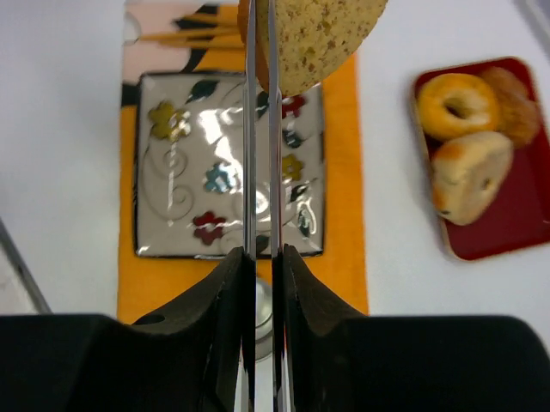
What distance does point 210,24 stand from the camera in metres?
0.41

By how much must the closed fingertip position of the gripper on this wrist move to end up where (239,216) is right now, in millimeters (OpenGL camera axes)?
(-37, 10, -237)

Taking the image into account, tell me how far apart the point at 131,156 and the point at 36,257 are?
156mm

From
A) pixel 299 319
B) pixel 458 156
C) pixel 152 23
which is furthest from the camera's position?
pixel 152 23

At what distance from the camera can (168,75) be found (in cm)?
38.9

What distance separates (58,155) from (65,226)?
8.2cm

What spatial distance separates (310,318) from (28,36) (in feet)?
1.63

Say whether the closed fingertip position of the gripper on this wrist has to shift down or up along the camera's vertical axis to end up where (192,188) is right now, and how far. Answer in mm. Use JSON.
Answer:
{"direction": "up", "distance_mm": 42}

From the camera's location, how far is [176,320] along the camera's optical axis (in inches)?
2.78

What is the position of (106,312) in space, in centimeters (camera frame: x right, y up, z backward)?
(-19.0, -11.6, -37.6)

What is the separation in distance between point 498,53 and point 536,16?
0.09 metres

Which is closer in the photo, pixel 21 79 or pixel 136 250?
pixel 136 250

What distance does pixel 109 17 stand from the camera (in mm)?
406

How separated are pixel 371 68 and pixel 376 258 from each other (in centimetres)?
23.8

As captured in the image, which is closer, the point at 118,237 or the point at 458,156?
the point at 458,156

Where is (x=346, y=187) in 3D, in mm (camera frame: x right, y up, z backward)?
(83, 25, -401)

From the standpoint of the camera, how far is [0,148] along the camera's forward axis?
1.260ft

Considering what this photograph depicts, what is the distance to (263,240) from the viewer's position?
1.245 ft

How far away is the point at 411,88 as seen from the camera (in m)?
0.42

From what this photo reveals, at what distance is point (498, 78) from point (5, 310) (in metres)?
0.63

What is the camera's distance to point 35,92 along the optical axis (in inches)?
15.45

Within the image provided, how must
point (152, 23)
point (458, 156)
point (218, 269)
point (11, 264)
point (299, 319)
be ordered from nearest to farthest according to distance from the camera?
1. point (299, 319)
2. point (218, 269)
3. point (458, 156)
4. point (11, 264)
5. point (152, 23)

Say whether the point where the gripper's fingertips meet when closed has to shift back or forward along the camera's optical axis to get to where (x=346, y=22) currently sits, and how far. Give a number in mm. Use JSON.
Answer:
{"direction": "forward", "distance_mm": 47}

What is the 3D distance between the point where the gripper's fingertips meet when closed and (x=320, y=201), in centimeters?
24.8

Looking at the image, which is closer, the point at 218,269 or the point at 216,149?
the point at 218,269

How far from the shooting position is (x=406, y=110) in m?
0.42

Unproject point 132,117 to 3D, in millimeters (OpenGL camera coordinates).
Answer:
(-164, 105, -386)
